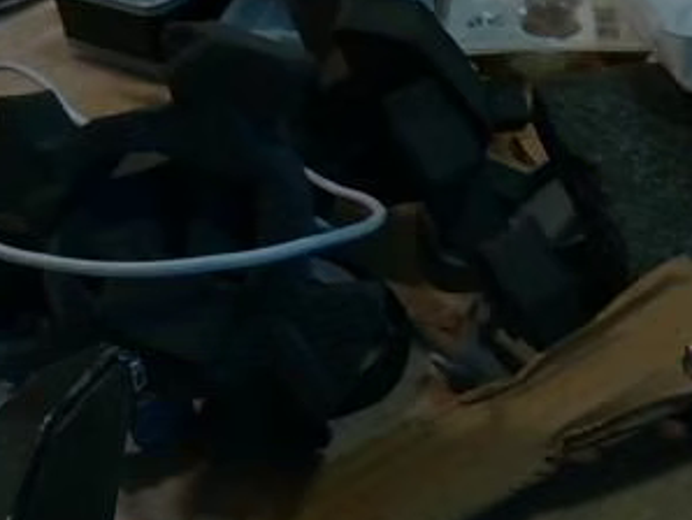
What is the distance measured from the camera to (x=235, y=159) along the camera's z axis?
230mm

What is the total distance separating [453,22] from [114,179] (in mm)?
247

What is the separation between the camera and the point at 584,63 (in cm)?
40.9

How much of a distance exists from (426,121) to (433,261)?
4.9 cm

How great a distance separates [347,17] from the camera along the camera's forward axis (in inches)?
10.87

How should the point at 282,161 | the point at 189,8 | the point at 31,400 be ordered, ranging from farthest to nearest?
the point at 189,8 > the point at 282,161 > the point at 31,400

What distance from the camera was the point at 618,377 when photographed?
24.5cm

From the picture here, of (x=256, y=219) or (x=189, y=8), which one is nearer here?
(x=256, y=219)

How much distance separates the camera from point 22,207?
24.6 centimetres

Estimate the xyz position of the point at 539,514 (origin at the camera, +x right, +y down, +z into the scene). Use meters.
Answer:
(0.052, 0.068, 0.254)

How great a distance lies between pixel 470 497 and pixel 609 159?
134mm

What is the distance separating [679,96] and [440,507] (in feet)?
0.609

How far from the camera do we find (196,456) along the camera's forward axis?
0.279 metres

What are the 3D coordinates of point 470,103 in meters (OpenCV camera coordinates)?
(0.036, -0.046, 0.274)

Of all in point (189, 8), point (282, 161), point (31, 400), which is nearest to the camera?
point (31, 400)

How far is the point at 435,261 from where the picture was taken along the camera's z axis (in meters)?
0.302

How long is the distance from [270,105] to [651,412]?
122 millimetres

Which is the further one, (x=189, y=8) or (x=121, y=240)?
(x=189, y=8)

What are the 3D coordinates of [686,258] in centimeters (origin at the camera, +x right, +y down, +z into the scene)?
(9.6, 0.0, 26.8)

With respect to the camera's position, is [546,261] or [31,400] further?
[546,261]

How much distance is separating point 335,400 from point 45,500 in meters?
0.171

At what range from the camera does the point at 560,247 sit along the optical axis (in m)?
0.281

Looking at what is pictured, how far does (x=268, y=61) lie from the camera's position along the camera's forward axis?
0.223 meters
